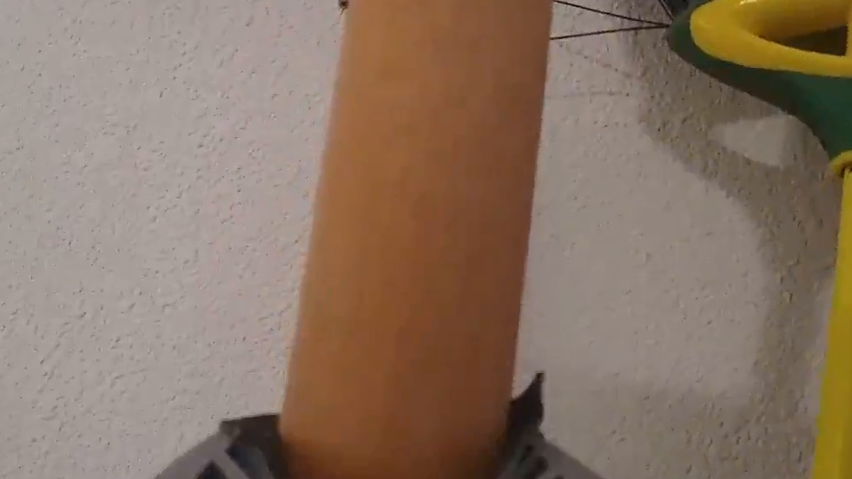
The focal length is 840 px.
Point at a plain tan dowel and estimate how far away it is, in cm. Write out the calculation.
Location: (407, 324)
Opposite edges: (333, 98), (539, 124)
Size in pixels = sqrt((539 - 333)^2 + (124 - 98)^2) = 208 px
Physical size ≈ 2.7 cm
Depth = focal length * physical size / size in pixels = 840 * 2.7 / 208 = 10.9 cm
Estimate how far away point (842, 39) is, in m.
0.336
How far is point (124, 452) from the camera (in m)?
0.398
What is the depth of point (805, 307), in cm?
37.4
